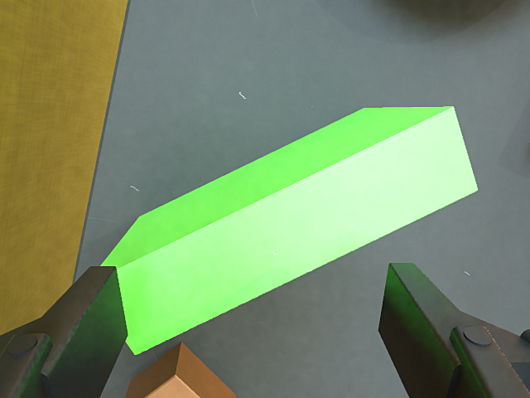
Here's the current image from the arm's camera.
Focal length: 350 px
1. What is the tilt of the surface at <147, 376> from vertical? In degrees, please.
0
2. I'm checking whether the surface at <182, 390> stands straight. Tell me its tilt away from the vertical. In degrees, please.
89
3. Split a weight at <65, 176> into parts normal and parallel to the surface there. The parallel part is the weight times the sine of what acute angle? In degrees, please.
90
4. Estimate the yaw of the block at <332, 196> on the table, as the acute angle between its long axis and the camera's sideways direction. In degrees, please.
25
